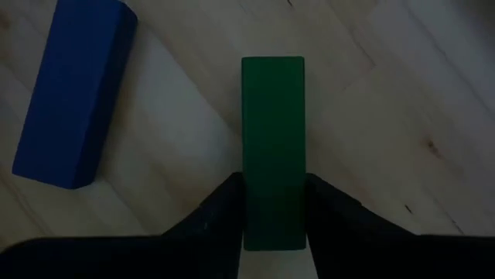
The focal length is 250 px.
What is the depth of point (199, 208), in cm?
7.3
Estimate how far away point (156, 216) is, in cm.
10.6
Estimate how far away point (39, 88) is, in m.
0.092
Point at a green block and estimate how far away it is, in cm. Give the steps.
Pixel: (272, 116)
Edges: (272, 57), (275, 251)
Size in the image = √((275 - 272)² + (251 - 57)²) = 194 px
Real size ≈ 7.1 cm
Depth = focal length · real size / size in the image = 250 · 7.1 / 194 = 9.1 cm
